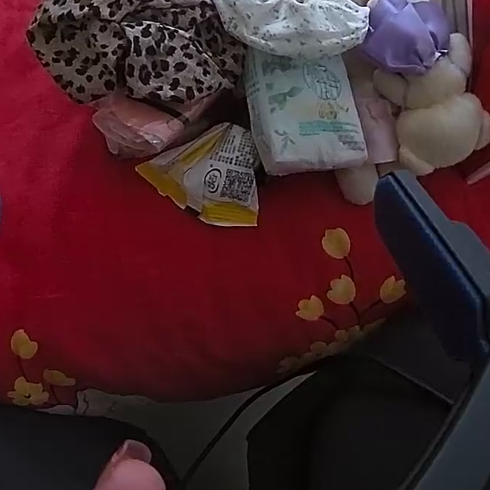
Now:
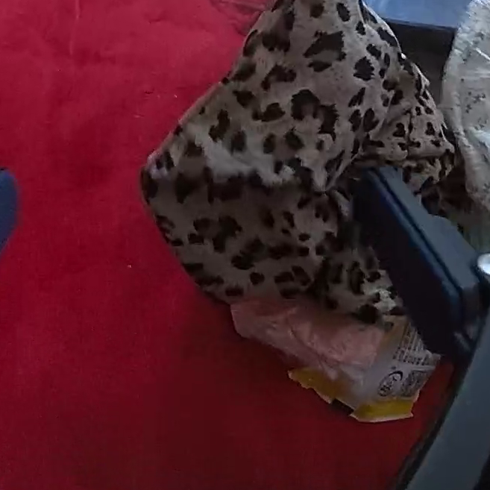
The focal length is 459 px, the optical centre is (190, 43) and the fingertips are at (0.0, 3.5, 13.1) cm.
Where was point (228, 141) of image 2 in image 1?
[60, 3]
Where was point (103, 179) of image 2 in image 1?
[34, 69]
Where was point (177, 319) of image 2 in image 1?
[73, 144]
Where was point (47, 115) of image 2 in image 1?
[2, 39]
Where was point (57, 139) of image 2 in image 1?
[8, 51]
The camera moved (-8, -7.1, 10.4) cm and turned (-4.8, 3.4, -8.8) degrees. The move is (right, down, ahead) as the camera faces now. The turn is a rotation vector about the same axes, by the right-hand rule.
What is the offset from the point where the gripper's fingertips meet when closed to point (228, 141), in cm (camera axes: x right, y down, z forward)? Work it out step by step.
Match in image 1: (60, 3)
Lens distortion: small
Without the rotation = (60, 3) rotated by (4.8, -3.4, 8.8) degrees = (39, -59)
Disparity in y = -59 - 141 = -200 px
Pixels from centre = -59 - 43 = -102 px
Depth = (focal length × move down - pixels from centre × move ahead) / disparity = (459 × (-7.1) - (-102) × 10.4) / (-200) = (-3258.9 - (-1060.8)) / (-200) = -2198.1 / (-200) = 11.0 cm
Right of the camera = (x - centre x) × depth / focal length = (228 - 190) × 11.0 / 459 = 0.9 cm
Down from the camera = (y - centre y) × depth / focal length = (141 - 43) × 11.0 / 459 = 2.3 cm
Offset = (right, down, depth) - fingertips = (0.9, 2.3, 11.0) - (0.0, 3.5, 13.1) = (0.9, -1.2, -2.1) cm
Would the fingertips close on that exact spot? maybe
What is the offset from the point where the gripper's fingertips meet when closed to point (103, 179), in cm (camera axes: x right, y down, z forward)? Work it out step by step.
Match in image 1: (34, 69)
Lens distortion: small
Without the rotation = (34, 69) rotated by (4.8, -3.4, 8.8) degrees = (4, 4)
Disparity in y = 4 - 179 = -175 px
Pixels from centre = 4 - 43 = -39 px
Depth = (focal length × move down - pixels from centre × move ahead) / disparity = (459 × (-7.1) - (-39) × 10.4) / (-175) = (-3258.9 - (-405.6)) / (-175) = -2853.3 / (-175) = 16.3 cm
Right of the camera ≈ -3.2 cm
Down from the camera ≈ 5.0 cm
Offset = (right, down, depth) - fingertips = (-3.2, 5.0, 16.3) - (0.0, 3.5, 13.1) = (-3.2, 1.5, 3.2) cm
Would the fingertips close on that exact spot? no
